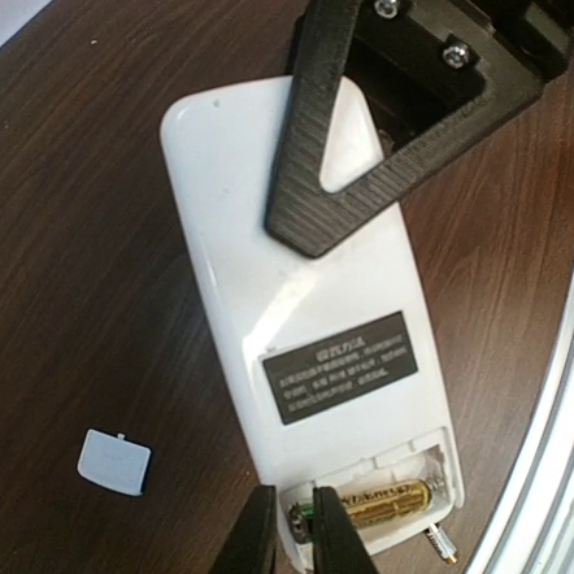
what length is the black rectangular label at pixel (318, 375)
3.6 centimetres.
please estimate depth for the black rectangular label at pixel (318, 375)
10.0 centimetres.
